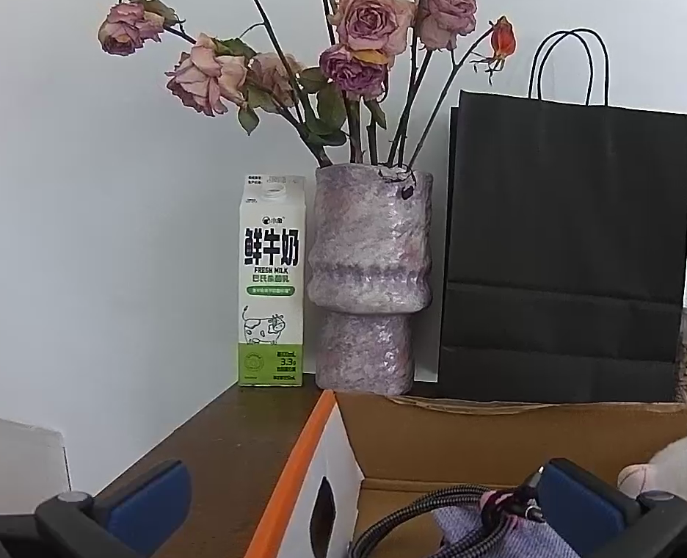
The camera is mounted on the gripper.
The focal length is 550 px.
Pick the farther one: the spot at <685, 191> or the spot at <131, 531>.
the spot at <685, 191>
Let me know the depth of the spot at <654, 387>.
50.3 centimetres
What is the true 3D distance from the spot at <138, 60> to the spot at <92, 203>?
21.2 centimetres
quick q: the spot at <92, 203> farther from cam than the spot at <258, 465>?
yes
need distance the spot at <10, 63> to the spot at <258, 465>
77.2 centimetres
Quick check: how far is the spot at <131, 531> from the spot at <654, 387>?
55.0 centimetres
